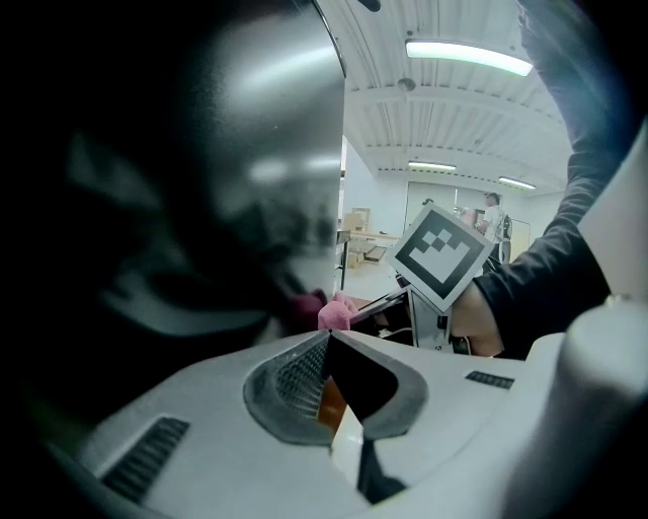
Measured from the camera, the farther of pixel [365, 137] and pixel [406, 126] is pixel [365, 137].
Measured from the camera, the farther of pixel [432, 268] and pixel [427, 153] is pixel [427, 153].
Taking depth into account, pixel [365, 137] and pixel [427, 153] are 158 centimeters apart.
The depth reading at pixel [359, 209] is 527 centimeters.
